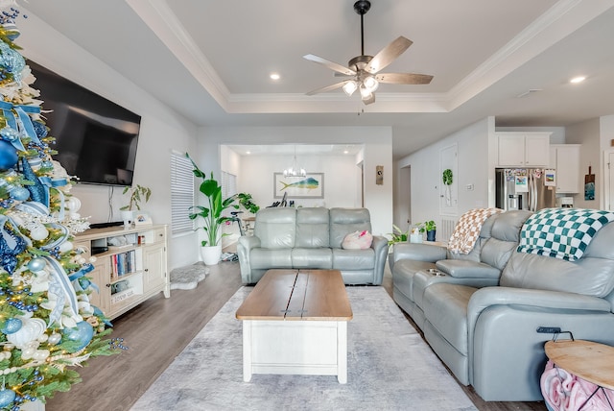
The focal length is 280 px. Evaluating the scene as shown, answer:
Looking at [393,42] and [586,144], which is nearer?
[393,42]

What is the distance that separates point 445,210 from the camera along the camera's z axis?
6.35m

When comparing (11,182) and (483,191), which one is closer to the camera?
(11,182)

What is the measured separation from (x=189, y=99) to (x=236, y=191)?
4.22 meters

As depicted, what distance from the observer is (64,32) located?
2439 mm

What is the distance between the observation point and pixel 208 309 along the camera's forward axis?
2939mm

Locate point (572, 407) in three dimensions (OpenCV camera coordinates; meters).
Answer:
(1.16, 0.88, 1.20)

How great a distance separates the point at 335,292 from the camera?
2.11 metres

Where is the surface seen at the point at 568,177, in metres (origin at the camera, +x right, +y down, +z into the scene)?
(5.03, -0.54, 5.31)

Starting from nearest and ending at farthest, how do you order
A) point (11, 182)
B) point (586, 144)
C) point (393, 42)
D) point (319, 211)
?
point (11, 182)
point (393, 42)
point (319, 211)
point (586, 144)

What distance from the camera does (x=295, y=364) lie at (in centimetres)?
177

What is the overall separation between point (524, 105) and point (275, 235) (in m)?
4.39

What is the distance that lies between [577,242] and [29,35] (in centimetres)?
417

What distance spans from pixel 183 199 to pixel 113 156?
6.70 ft

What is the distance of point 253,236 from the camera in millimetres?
3965

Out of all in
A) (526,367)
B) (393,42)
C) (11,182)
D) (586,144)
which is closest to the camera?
(11,182)

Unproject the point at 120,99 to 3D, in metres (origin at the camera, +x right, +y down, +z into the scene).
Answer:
(-2.20, -1.25, 3.25)

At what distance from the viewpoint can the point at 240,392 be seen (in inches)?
64.9

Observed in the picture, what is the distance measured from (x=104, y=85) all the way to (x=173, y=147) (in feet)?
5.10

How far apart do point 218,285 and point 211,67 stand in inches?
114

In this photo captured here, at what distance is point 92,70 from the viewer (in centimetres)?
284

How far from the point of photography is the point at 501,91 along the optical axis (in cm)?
373

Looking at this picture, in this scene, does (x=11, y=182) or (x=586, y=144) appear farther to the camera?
(x=586, y=144)
